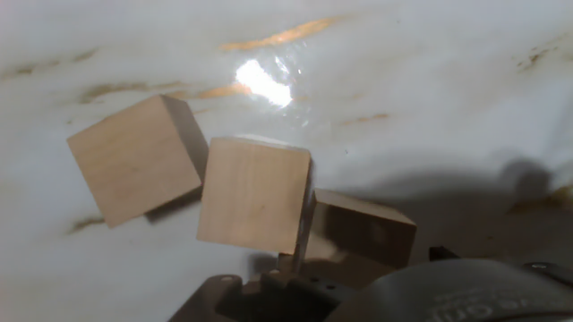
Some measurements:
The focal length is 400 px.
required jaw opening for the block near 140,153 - 64mm
